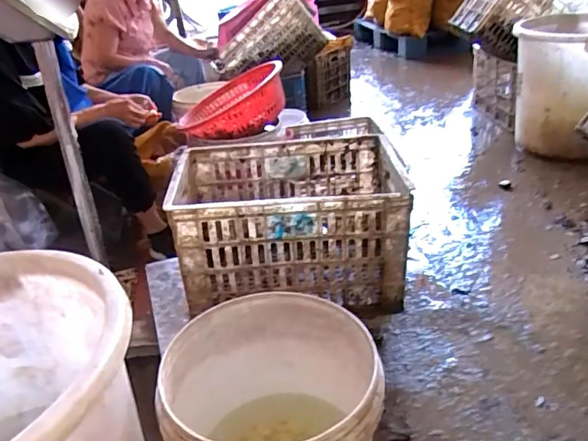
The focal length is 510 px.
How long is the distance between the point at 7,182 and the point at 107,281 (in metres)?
1.046

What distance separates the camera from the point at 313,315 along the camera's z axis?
0.823 meters

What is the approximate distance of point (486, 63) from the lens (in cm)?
247.6

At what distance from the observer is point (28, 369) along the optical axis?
83.9 centimetres

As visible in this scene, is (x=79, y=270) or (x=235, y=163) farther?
(x=235, y=163)

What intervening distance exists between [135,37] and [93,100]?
34.74 inches

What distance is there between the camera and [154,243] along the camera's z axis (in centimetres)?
166.8

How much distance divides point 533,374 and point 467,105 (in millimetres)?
1855

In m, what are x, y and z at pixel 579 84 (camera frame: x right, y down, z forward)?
(0.985, -0.471, 1.792)

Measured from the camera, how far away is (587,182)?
184.5 centimetres

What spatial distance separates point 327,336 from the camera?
83.6 cm

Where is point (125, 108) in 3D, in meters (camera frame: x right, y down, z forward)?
(-0.533, -0.354, 1.611)

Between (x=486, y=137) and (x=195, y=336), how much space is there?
6.351 ft

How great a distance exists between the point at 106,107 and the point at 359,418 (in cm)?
133.6

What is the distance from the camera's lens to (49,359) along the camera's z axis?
83.7cm

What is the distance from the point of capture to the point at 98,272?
2.311 ft

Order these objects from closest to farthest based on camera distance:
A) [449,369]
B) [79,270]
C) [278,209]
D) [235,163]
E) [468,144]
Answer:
[79,270]
[278,209]
[449,369]
[235,163]
[468,144]

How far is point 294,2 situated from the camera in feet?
7.737

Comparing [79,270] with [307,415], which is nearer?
[79,270]

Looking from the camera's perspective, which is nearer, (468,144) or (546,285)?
(546,285)

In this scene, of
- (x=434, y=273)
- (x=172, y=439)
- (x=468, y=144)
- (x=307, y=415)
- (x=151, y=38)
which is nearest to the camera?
(x=172, y=439)

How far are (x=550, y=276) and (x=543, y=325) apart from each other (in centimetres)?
23.9

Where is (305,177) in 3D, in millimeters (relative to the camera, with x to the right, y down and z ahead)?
(29, -113, 1351)
